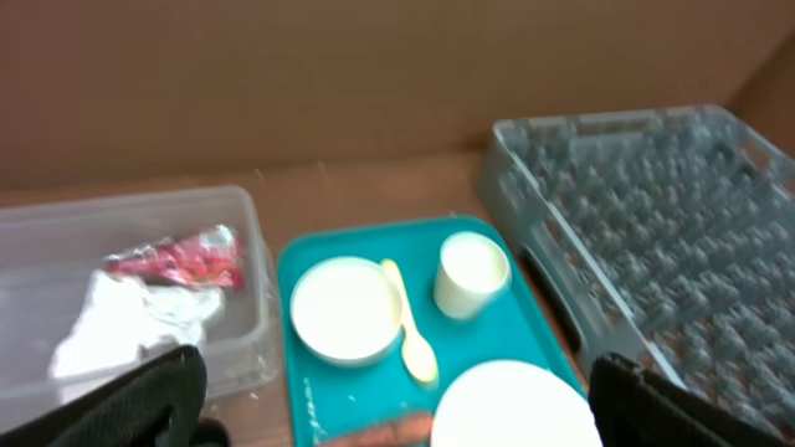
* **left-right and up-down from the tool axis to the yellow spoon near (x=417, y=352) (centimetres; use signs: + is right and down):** 2.1, 24.6
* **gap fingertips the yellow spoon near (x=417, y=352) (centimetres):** 36.1
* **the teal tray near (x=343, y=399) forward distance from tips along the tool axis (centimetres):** 21.7
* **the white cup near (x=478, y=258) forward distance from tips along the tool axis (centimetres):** 33.0
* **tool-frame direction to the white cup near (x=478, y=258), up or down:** down
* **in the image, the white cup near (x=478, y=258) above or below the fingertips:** above
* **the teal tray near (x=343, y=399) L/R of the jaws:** left
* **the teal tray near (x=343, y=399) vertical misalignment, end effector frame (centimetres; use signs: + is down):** 26.6
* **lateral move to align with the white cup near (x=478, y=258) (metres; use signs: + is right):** 0.092
